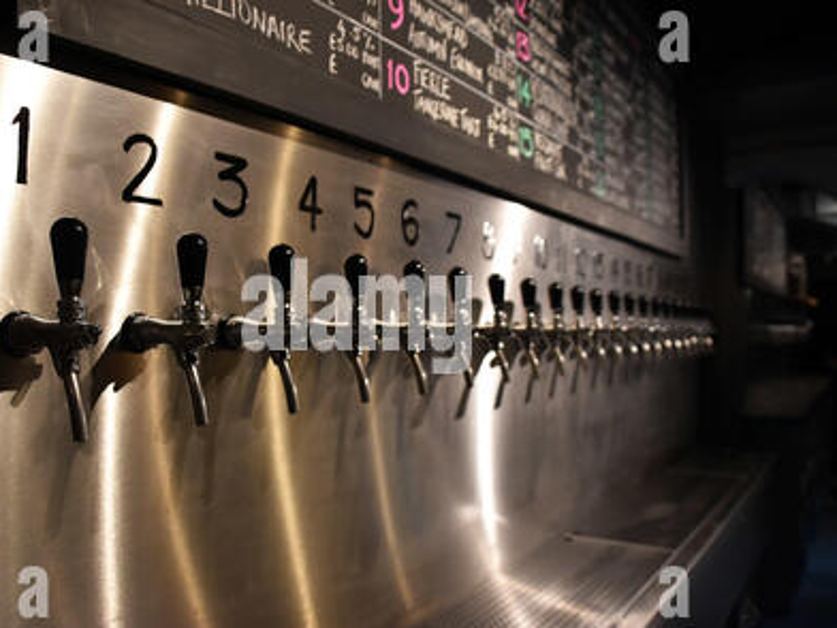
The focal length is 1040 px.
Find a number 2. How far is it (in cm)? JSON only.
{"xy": [141, 171], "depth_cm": 120.0}
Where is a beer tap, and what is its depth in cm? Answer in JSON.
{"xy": [62, 330], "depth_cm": 103.0}
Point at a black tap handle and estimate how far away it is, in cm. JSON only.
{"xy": [69, 255], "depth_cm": 103.6}
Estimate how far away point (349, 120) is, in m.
1.47
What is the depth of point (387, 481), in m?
1.60
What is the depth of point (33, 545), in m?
1.09
